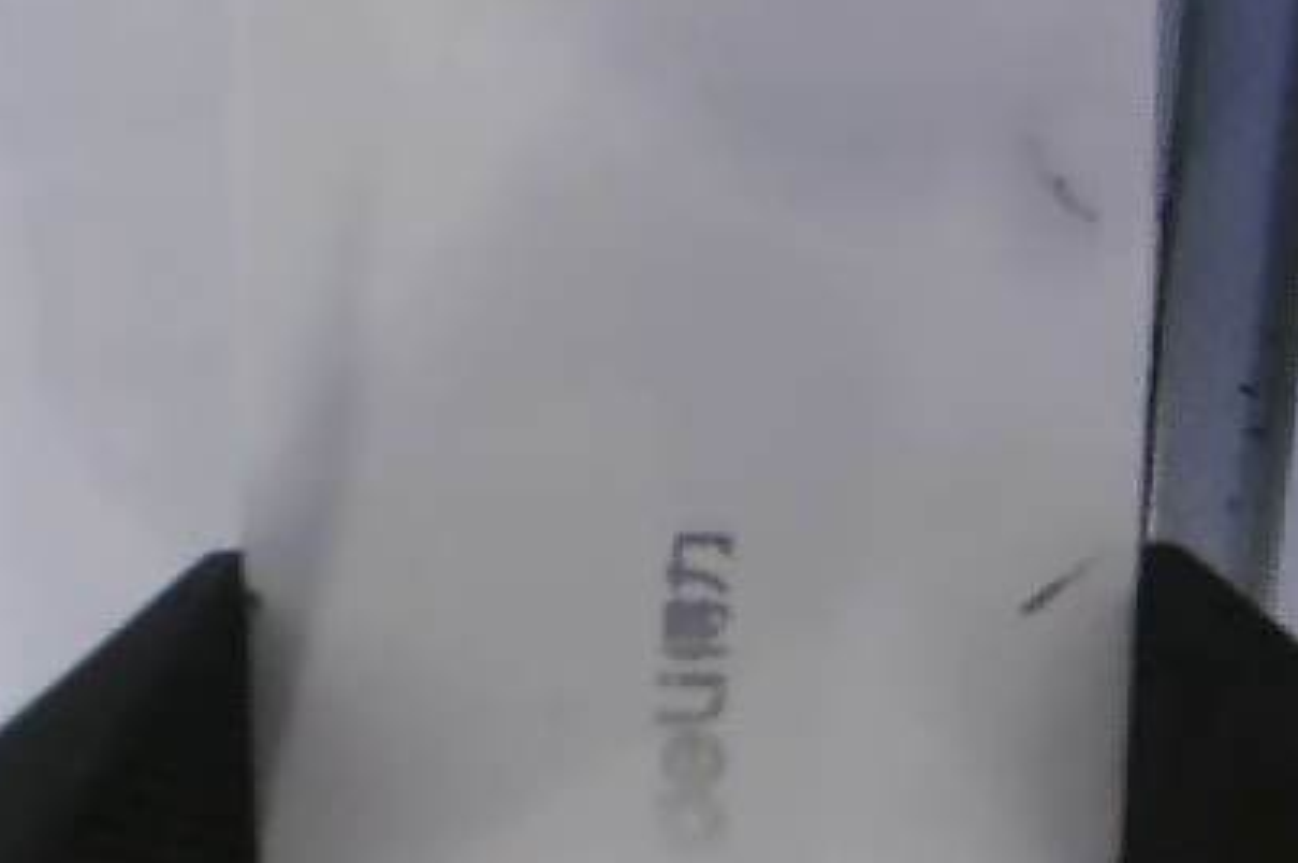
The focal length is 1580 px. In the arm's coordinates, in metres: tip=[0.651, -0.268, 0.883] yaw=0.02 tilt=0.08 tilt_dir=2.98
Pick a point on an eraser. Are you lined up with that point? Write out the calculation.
Eraser: pixel (694, 313)
Spot straight below the gripper: (684, 649)
Offset right in the picture ~ 0.002 m
Offset up in the picture ~ 0.031 m
Picture right, in the arm's axes = (cos(yaw), sin(yaw)) = (cos(0.02), sin(0.02)) = (1.000, 0.020)
Picture up, in the arm's axes = (-sin(yaw), cos(yaw)) = (-0.020, 1.000)
Move = offset right * picture right + offset up * picture up = 0.002 * (1.000, 0.020) + 0.031 * (-0.020, 1.000) = (0.001, 0.031) m
Goal = tip + move = (0.651, -0.268) + (0.001, 0.031) = (0.652, -0.237) m
Length of the move = sqrt(0.001**2 + 0.031**2) = 0.031 m
Lined up (within 0.02 m)? 0.031 >= 0.02, so no
